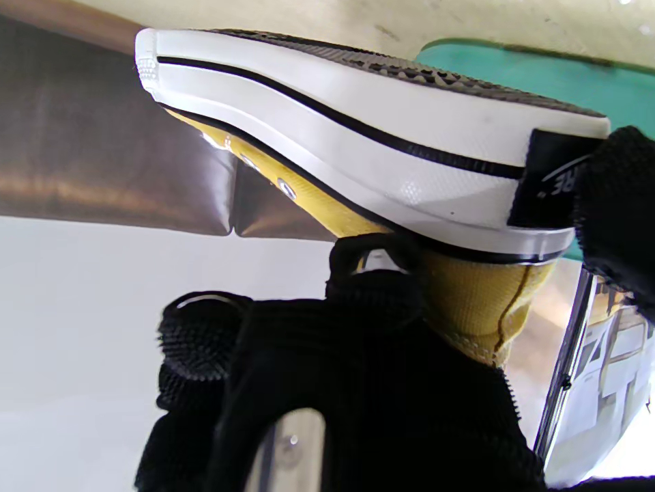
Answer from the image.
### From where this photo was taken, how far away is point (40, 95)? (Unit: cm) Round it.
About 38 centimetres.

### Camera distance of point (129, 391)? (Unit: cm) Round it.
About 46 centimetres.

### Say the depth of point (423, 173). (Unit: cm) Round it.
About 9 centimetres.

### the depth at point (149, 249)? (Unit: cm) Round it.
About 45 centimetres.

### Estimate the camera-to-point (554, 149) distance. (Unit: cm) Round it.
About 8 centimetres.

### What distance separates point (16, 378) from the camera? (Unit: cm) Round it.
About 40 centimetres.

